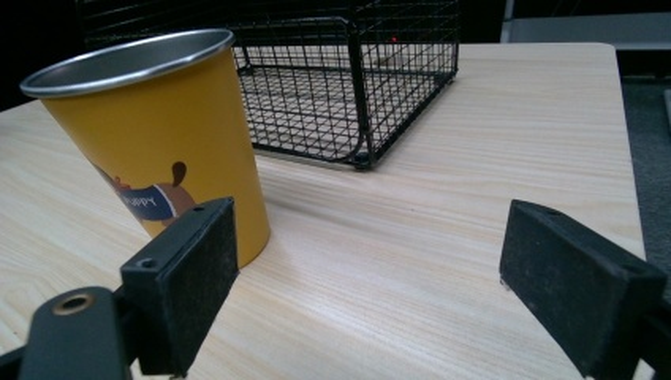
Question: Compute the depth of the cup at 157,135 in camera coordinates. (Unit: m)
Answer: roughly 0.133 m

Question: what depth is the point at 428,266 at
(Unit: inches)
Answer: roughly 7.0 in

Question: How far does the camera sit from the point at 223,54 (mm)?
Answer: roughly 143 mm

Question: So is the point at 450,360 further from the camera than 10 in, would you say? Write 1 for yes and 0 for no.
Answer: 0

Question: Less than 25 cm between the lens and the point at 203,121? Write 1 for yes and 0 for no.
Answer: 1

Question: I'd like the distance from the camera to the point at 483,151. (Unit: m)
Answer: roughly 0.255 m

